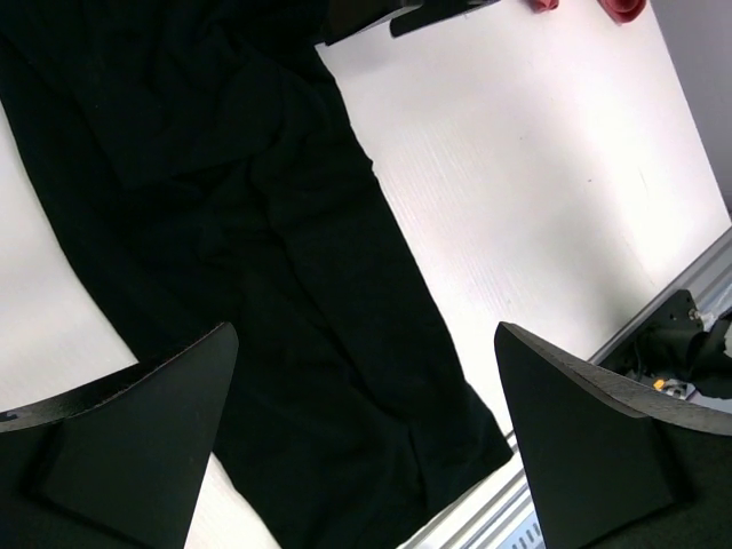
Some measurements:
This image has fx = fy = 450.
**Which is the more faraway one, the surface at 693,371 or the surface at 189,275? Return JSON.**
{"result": "surface at 693,371"}

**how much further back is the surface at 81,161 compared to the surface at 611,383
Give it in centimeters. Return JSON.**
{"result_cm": 23.1}

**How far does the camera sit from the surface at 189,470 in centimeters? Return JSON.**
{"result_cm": 11.3}

